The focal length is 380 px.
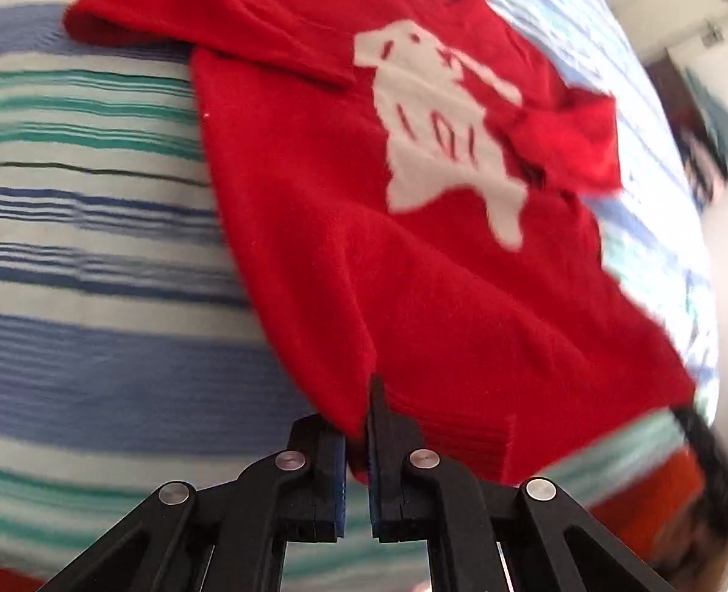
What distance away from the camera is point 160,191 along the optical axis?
0.482 ft

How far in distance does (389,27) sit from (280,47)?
0.363 ft

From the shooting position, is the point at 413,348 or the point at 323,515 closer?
the point at 323,515

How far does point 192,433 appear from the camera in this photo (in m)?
0.136

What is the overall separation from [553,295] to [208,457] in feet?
0.760

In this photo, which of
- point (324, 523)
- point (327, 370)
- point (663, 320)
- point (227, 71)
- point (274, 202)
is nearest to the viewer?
point (324, 523)

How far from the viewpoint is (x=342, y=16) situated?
218 millimetres

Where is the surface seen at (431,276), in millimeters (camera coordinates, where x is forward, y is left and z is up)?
(180, -33, 10)

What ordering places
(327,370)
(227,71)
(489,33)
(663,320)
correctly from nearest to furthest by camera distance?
(327,370) < (227,71) < (489,33) < (663,320)

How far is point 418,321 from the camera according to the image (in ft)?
0.564

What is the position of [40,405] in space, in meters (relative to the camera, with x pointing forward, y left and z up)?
(0.104, 0.130, -0.045)

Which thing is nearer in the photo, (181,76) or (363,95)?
(181,76)

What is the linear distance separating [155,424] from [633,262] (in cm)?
48.4

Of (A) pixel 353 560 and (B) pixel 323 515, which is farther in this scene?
(A) pixel 353 560

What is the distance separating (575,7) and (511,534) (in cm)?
90.5

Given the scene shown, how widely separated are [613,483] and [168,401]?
37.2cm

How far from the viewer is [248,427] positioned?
5.83 inches

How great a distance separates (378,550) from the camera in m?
0.163

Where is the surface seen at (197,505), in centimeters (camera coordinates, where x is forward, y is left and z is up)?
(6.4, 3.4, -4.4)

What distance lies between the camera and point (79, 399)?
11.5 centimetres

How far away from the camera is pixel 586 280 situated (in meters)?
0.261

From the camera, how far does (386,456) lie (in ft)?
0.270

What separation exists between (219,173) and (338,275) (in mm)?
68
